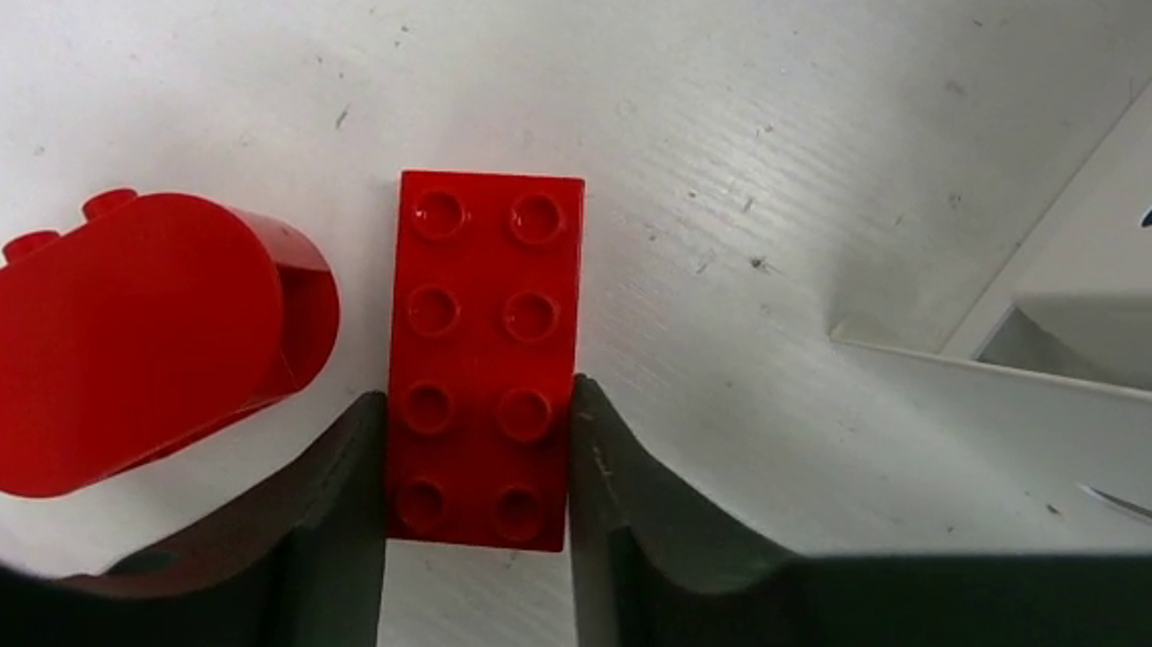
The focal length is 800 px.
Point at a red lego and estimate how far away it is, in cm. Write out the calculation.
Pixel: (491, 242)
Endpoints: (473, 544), (492, 175)
Span in pixels = √((492 - 473)² + (544 - 175)²) = 369 px
Actual span ≈ 6.2 cm
Depth = focal length · actual span / span in pixels = 800 · 6.2 / 369 = 13.4 cm
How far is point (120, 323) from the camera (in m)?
0.126
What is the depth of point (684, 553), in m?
0.072
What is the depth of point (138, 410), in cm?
12.5
